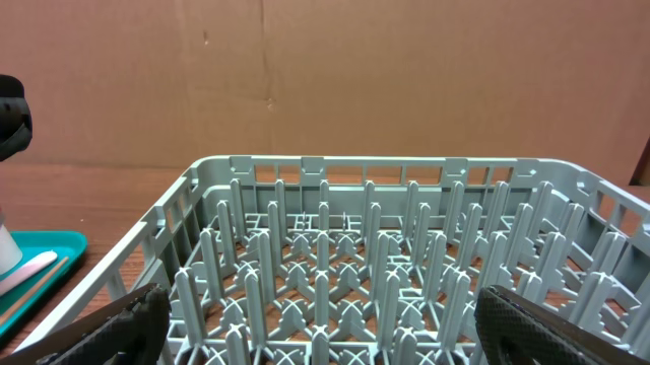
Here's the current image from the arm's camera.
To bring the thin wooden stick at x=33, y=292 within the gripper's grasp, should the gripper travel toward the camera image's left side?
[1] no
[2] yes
[2]

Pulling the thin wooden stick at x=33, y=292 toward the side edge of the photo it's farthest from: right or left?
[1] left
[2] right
[2]

